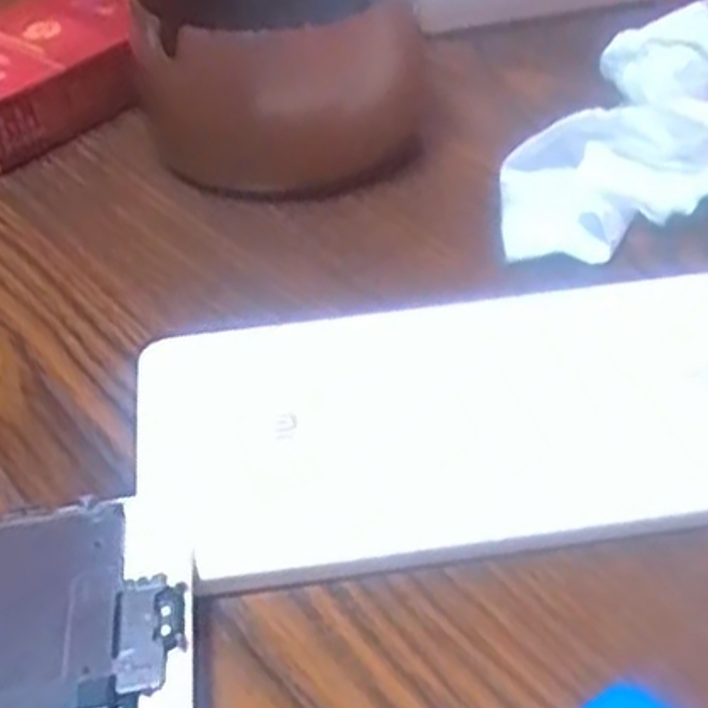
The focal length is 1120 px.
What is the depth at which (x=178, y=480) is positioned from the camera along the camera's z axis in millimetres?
253

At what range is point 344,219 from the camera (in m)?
0.33

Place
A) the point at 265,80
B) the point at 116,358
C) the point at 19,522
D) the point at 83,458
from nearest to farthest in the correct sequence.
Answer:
the point at 19,522, the point at 83,458, the point at 116,358, the point at 265,80

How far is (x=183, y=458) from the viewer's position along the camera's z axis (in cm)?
25.4

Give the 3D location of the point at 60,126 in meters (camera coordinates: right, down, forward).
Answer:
(-0.094, -0.073, 0.365)

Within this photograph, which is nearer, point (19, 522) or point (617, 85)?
point (19, 522)

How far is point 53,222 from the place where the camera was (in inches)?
13.03

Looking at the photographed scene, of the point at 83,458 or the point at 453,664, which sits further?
the point at 83,458

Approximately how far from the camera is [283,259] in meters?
0.31

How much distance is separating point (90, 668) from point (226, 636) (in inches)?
1.09

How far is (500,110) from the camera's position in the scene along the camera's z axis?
356 millimetres

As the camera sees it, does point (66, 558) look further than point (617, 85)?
No

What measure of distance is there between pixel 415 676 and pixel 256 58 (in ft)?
0.60

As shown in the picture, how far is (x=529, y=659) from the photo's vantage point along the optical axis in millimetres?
206

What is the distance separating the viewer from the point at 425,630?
0.21 metres

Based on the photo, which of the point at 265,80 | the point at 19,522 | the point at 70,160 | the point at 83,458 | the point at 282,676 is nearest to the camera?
the point at 282,676

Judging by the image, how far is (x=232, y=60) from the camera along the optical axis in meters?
0.31

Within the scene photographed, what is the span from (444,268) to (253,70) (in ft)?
0.25

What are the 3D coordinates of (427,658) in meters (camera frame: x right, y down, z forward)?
(0.014, 0.057, 0.208)

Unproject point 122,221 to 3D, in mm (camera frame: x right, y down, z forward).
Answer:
(-67, -38, 328)

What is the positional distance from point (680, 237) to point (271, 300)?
0.11m

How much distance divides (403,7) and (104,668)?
8.56 inches

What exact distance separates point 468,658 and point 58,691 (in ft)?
0.24
